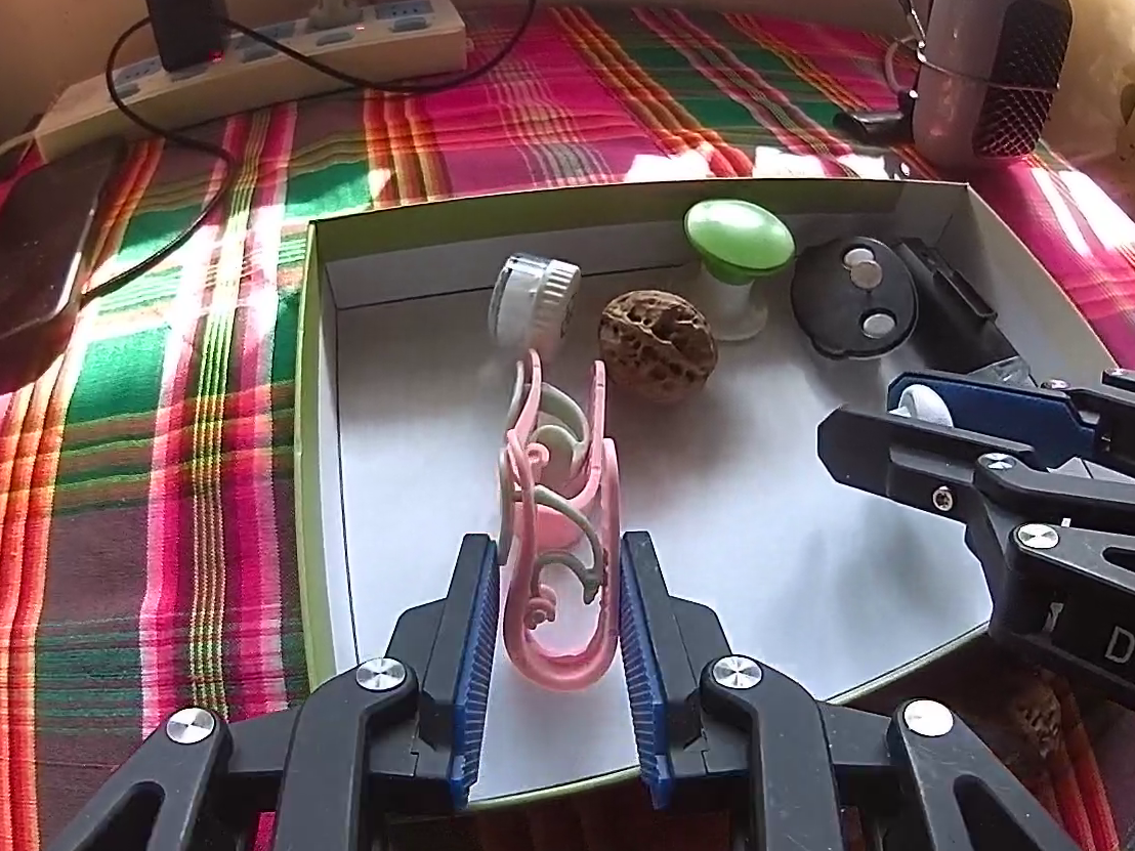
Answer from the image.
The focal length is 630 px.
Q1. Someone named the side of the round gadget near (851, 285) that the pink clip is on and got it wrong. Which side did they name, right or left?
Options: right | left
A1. right

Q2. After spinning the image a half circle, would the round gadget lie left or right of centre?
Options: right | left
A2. left

